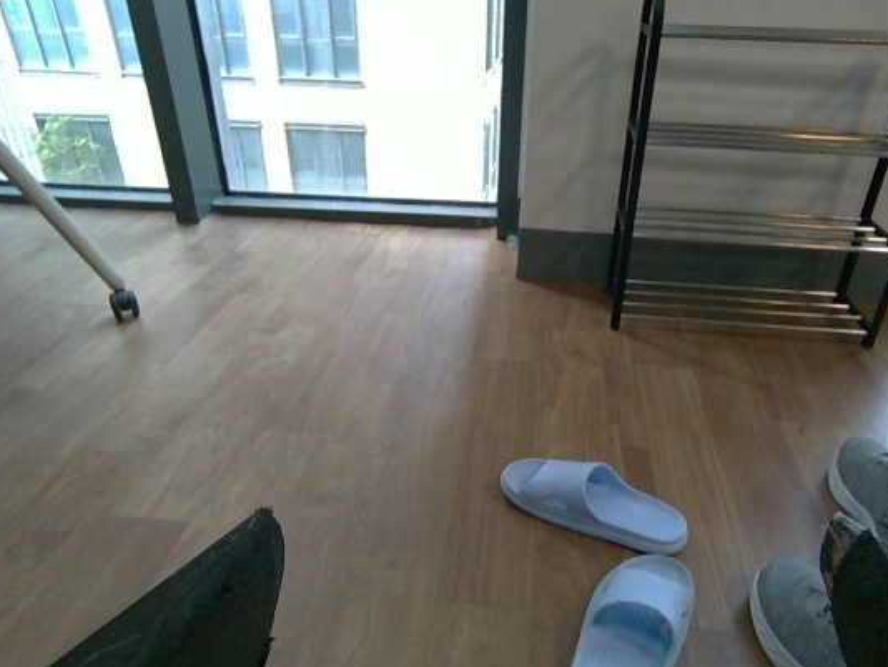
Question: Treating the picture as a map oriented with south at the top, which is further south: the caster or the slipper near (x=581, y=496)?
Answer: the caster

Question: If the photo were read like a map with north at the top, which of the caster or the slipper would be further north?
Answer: the caster

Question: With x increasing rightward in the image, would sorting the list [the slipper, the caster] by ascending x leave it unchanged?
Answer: no

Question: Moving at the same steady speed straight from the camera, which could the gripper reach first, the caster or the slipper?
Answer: the slipper

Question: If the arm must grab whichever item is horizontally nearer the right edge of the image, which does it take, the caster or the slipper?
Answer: the slipper

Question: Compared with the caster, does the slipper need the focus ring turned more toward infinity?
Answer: no

